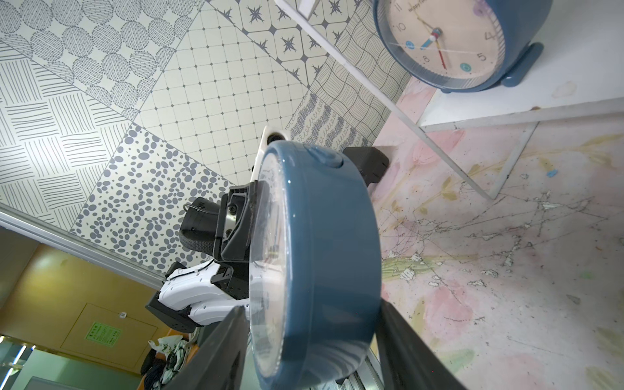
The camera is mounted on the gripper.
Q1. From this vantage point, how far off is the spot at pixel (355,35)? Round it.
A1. About 68 centimeters

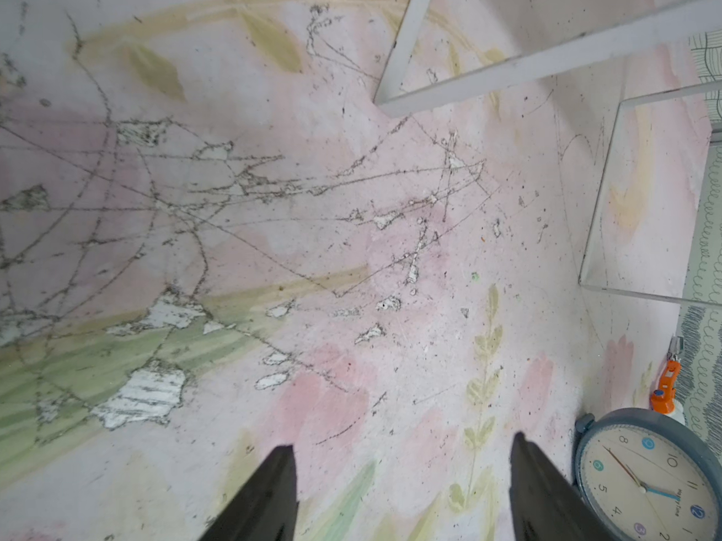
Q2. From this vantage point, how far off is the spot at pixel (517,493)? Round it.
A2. About 9 centimeters

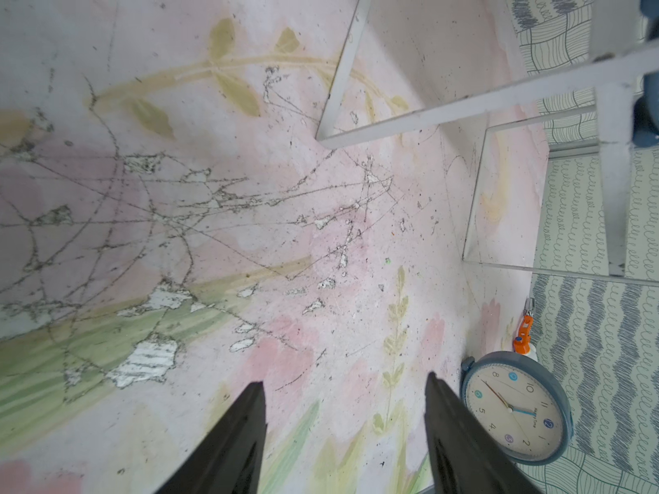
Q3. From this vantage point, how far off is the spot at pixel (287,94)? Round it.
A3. About 18 centimeters

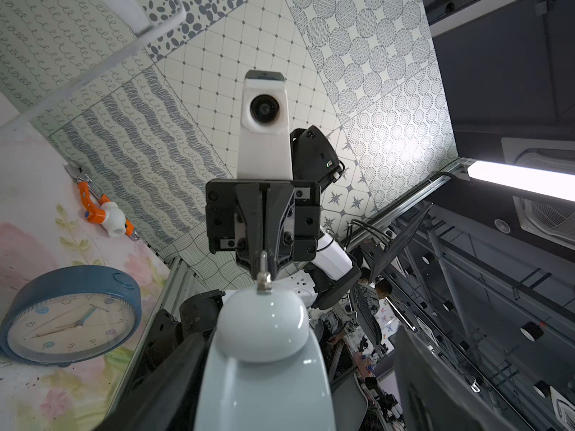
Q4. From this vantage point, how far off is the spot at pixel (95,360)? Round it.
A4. About 37 centimeters

